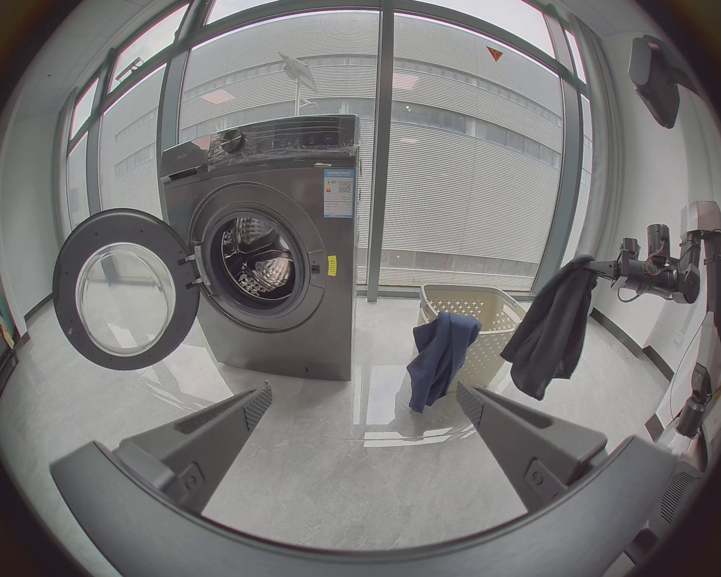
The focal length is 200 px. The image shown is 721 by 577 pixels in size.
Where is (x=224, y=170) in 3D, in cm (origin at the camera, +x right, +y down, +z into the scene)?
(-33.3, -29.1, 37.6)

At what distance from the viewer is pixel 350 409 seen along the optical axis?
0.617m

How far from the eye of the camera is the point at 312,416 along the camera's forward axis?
58.2 centimetres

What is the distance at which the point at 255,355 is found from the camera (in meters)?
0.658

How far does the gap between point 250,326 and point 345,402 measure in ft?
1.393

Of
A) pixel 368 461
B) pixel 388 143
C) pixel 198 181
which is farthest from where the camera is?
pixel 388 143

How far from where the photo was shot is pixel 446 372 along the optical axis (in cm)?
52.7

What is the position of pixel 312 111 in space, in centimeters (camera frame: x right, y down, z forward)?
(-27.2, -101.1, 86.3)

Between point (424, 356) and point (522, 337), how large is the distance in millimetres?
276

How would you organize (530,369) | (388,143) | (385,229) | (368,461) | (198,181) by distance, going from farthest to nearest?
(385,229), (388,143), (368,461), (198,181), (530,369)

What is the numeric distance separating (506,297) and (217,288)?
1056mm

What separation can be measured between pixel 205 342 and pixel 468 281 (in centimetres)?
175.9

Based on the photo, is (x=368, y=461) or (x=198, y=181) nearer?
(x=198, y=181)

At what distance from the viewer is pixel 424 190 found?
3.628ft

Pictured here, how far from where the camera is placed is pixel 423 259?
51.92 inches

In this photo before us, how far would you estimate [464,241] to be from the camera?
1253 mm

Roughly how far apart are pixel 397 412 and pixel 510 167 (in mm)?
1595

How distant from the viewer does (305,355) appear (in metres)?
0.643

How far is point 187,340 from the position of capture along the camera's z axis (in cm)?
80.7

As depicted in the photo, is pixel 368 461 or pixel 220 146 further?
pixel 368 461

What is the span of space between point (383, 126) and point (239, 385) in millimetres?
1358

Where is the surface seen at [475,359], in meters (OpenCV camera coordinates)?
(0.385, 0.237, 0.577)

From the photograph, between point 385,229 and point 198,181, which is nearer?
point 198,181
